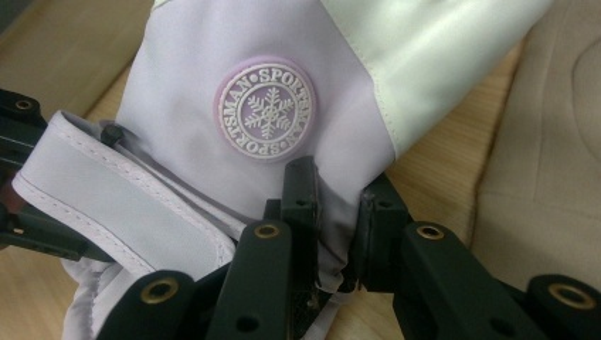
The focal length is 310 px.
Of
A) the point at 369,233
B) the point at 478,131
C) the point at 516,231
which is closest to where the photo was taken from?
the point at 369,233

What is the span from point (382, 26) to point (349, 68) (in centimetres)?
1.3

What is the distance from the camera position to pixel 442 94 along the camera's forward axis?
0.081 meters

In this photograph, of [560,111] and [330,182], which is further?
[560,111]

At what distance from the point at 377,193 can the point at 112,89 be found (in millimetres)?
259

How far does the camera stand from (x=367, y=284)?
0.083 meters

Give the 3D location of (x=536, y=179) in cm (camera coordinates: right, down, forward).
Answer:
(10.3, 0.4, 13.3)

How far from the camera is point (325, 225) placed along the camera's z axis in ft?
0.299

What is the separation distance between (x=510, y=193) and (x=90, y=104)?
0.296 m

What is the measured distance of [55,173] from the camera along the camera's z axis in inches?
3.24

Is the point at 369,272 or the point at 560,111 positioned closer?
the point at 369,272

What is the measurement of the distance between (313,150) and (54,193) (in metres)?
0.073

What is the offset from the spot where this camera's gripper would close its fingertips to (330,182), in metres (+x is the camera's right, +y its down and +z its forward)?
(0.000, -0.003, -0.022)

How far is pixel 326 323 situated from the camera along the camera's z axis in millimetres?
109

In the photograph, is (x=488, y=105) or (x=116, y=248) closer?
(x=116, y=248)

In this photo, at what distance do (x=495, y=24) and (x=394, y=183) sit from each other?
0.090 m

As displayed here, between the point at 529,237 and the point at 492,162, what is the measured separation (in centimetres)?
3.5

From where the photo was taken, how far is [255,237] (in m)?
0.069

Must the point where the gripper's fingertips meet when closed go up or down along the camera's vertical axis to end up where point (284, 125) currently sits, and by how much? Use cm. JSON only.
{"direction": "up", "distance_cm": 1.9}

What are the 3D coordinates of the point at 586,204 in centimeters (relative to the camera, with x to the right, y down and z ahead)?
(11.6, 1.4, 12.4)

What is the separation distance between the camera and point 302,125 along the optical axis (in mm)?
90

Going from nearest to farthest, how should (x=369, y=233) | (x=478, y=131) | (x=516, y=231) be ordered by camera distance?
(x=369, y=233) < (x=516, y=231) < (x=478, y=131)

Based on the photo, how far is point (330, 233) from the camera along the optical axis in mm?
91

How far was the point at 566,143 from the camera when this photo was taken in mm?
134

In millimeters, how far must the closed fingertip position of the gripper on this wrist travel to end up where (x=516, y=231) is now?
85

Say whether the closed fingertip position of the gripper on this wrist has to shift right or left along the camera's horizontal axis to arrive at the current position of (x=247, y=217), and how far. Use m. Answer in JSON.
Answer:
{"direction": "left", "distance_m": 0.025}

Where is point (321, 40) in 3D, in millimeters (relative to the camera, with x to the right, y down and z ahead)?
(6, -34, 82)
